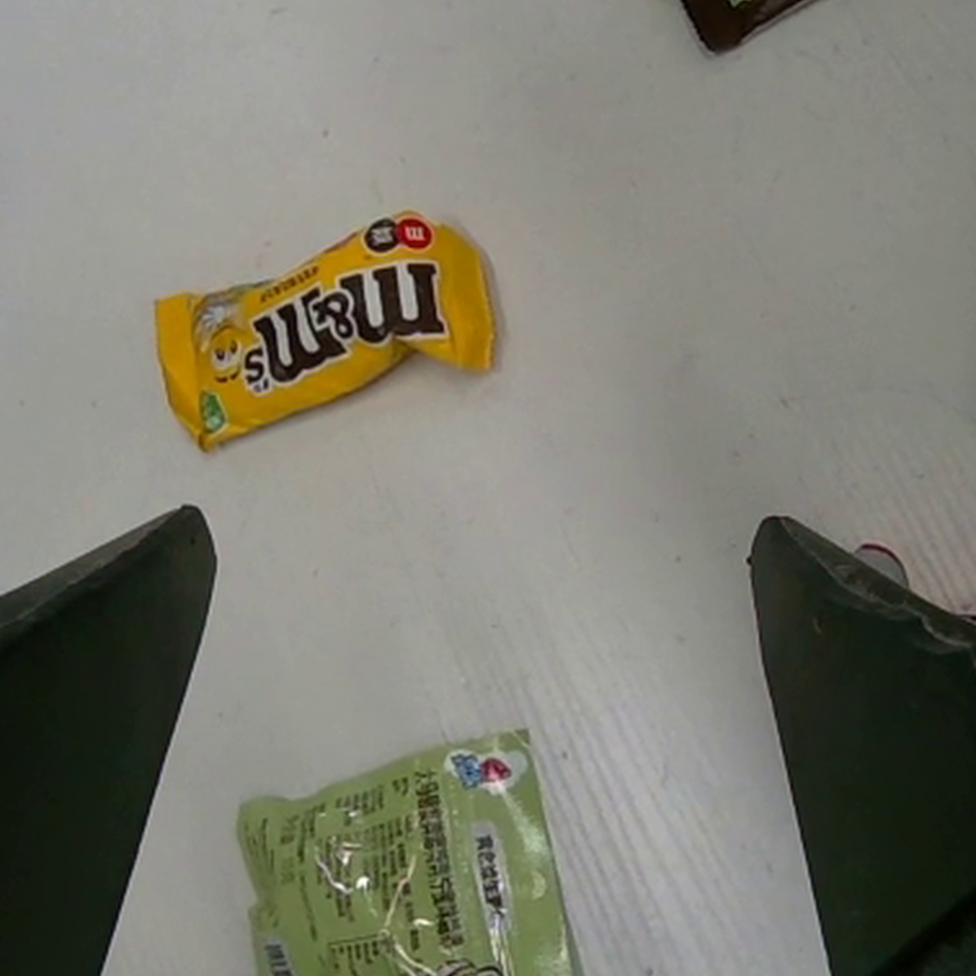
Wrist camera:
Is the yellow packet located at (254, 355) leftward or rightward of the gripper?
Left.

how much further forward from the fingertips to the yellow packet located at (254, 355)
160 mm.

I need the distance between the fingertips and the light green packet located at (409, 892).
193 mm.

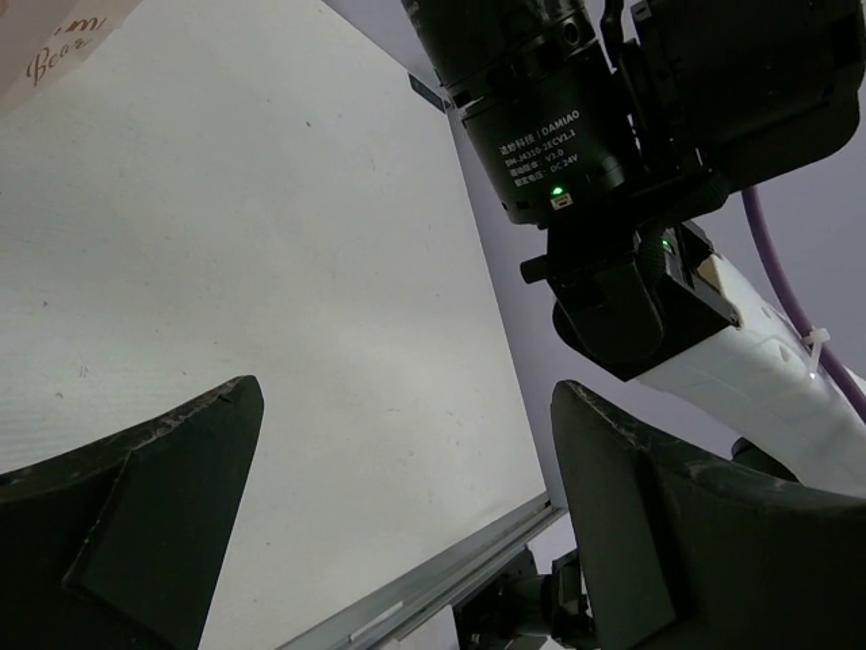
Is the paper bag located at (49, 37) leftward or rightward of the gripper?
Left.

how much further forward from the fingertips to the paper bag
204 mm.

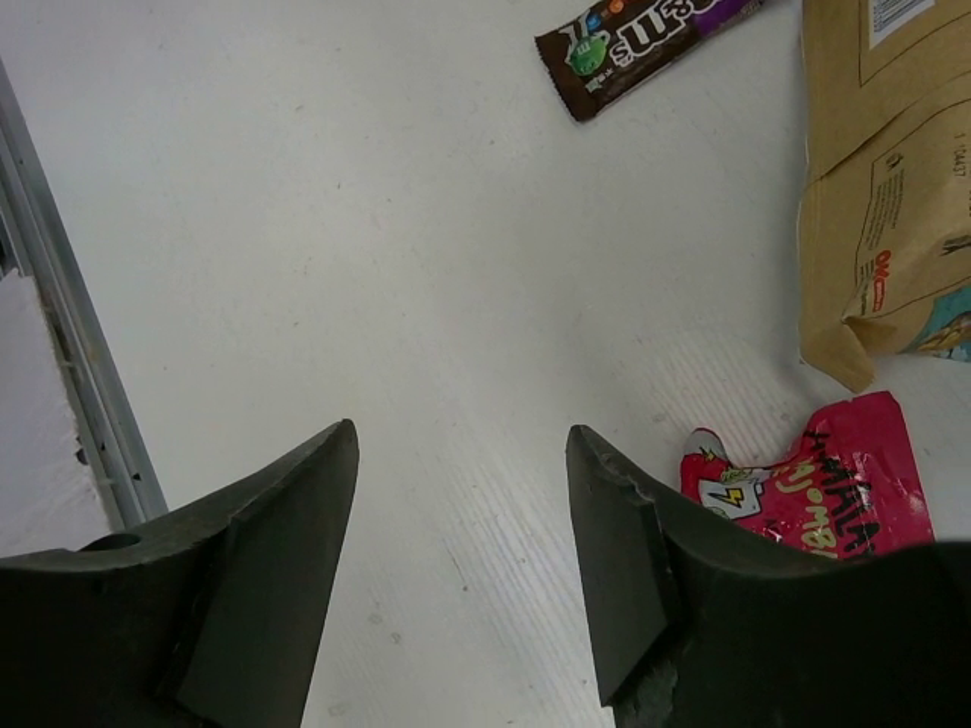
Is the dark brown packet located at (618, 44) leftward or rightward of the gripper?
Right.

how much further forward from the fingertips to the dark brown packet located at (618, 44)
252 mm.

